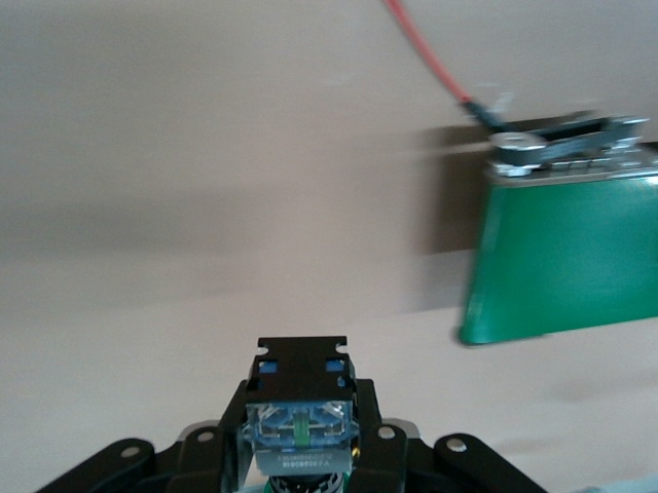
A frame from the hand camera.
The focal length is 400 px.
The point at (x=615, y=405) closer than the point at (x=362, y=159)? Answer yes or no.
=> No
please estimate depth for the point at (x=461, y=273)
[m]
=> 0.384
Tell me which of the point at (x=109, y=425) and the point at (x=213, y=201) is more distant from the lens.
=> point at (x=109, y=425)
Please report the distance between the lens and the point at (x=494, y=261). [m]
=> 0.289
